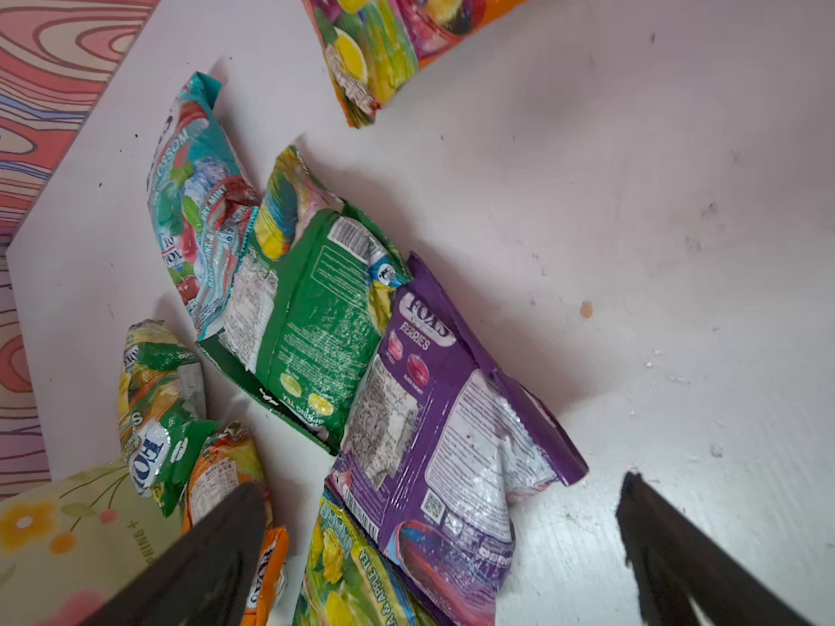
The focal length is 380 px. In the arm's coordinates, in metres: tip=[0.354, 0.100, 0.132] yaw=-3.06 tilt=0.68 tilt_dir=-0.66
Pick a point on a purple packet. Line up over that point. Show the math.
Purple packet: pixel (454, 444)
Going straight down, the gripper lands at: (524, 407)
Offset right in the image ≈ -0.033 m
Offset up in the image ≈ -0.022 m
Image right, in the arm's axes = (cos(yaw), sin(yaw)) = (cos(-3.06), sin(-3.06)) = (-0.997, -0.082)
Image up, in the arm's axes = (-sin(yaw), cos(yaw)) = (0.082, -0.997)
Move = offset right · image right + offset up · image up = -0.033 · (-0.997, -0.082) + (-0.022) · (0.082, -0.997) = (0.031, 0.025) m
Target = tip + move = (0.354, 0.100) + (0.031, 0.025) = (0.385, 0.125) m
Distance to move = √(0.031² + 0.025²) = 0.040 m
Lined up already (within 0.02 m)? 0.040 ≥ 0.02, so no
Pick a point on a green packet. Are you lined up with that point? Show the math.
Green packet: pixel (320, 276)
Going straight down, the gripper lands at: (524, 407)
Offset right in the image ≈ -0.124 m
Offset up in the image ≈ 0.053 m
Image right, in the arm's axes = (cos(yaw), sin(yaw)) = (cos(-3.06), sin(-3.06)) = (-0.997, -0.082)
Image up, in the arm's axes = (-sin(yaw), cos(yaw)) = (0.082, -0.997)
Move = offset right · image right + offset up · image up = -0.124 · (-0.997, -0.082) + 0.053 · (0.082, -0.997) = (0.128, -0.043) m
Target = tip + move = (0.354, 0.100) + (0.128, -0.043) = (0.482, 0.057) m
Distance to move = √(0.128² + (-0.043)²) = 0.135 m
Lined up (within 0.02 m)? 0.135 ≥ 0.02, so no
